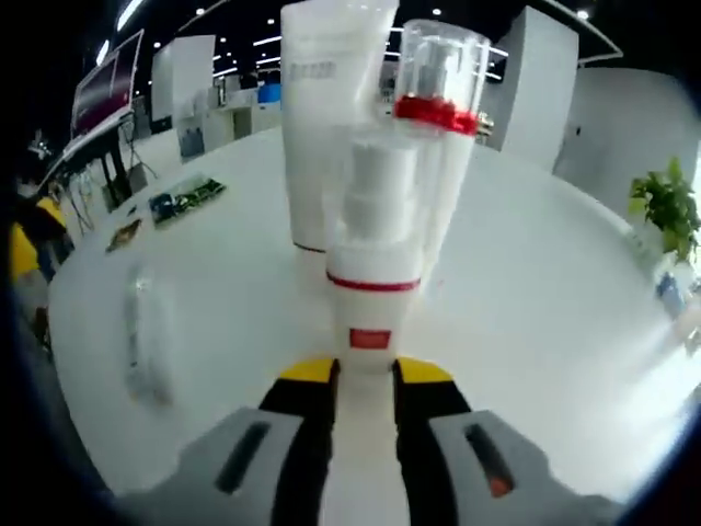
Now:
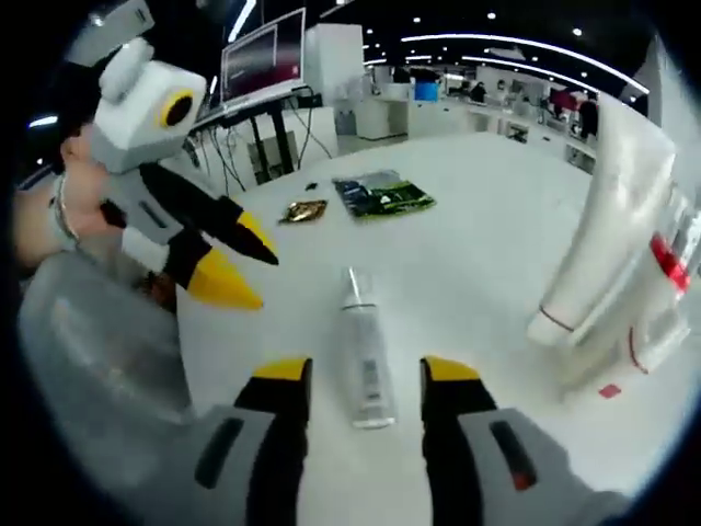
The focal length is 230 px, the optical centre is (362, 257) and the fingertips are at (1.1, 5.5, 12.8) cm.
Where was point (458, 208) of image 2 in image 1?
[248, 186]
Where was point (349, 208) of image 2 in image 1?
[154, 219]
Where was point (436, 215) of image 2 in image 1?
[227, 199]
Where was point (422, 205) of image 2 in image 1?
[214, 195]
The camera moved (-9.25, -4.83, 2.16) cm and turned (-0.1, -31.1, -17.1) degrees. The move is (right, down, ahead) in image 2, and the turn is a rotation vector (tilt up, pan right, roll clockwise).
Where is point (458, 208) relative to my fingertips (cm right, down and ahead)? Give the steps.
Same point in image 1: (248, 186)
Lens distortion: too large to triangulate
Depth by eye ≈ 30.2 cm
Right of the camera ≈ 13.7 cm
Down from the camera ≈ -6.9 cm
From the fingertips = (right, down, depth) - fingertips = (13.7, -6.9, 30.2) - (1.1, 5.5, 12.8) = (12.6, -12.4, 17.4) cm
Between the fingers? no
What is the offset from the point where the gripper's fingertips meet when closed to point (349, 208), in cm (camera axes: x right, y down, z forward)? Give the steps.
Same point in image 1: (154, 219)
Lens distortion: too large to triangulate
Depth by eye ≈ 31.3 cm
Right of the camera = (x - centre x) · depth / focal length = (349 - 362) · 31.3 / 230 = -1.8 cm
Down from the camera = (y - centre y) · depth / focal length = (208 - 257) · 31.3 / 230 = -6.7 cm
From the fingertips = (right, down, depth) - fingertips = (-1.8, -6.7, 31.3) - (1.1, 5.5, 12.8) = (-2.9, -12.2, 18.5) cm
Between the fingers? no
